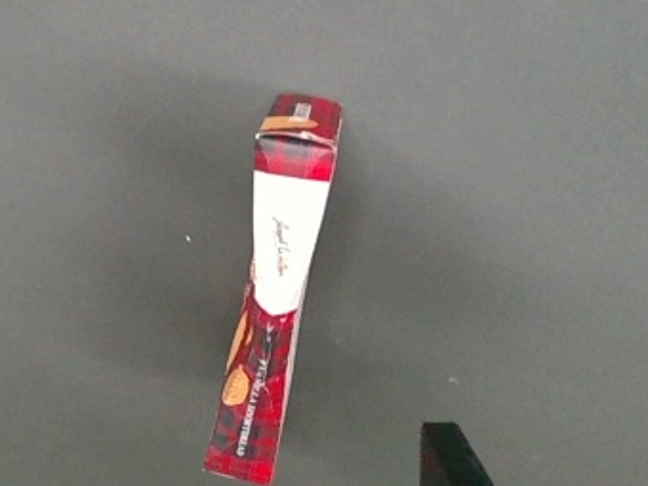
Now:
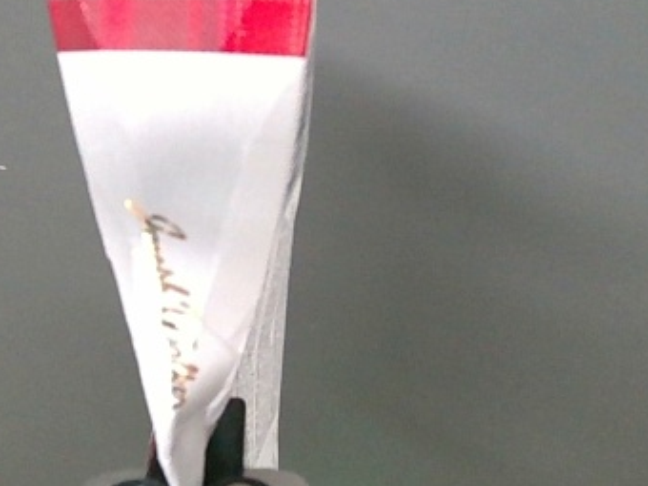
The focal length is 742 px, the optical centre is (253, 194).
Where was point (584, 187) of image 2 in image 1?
out of view
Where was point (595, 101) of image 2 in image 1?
out of view
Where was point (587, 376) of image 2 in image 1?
out of view
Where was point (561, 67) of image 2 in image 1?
out of view
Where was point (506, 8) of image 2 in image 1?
out of view
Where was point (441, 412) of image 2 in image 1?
out of view
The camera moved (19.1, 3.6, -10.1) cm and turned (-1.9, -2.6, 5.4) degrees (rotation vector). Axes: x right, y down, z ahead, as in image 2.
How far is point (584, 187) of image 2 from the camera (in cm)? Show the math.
Same point in image 1: out of view, so can't triangulate
Estimated depth ≈ 52.4 cm
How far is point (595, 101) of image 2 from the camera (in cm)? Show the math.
Same point in image 1: out of view, so can't triangulate
Estimated depth ≈ 50.3 cm
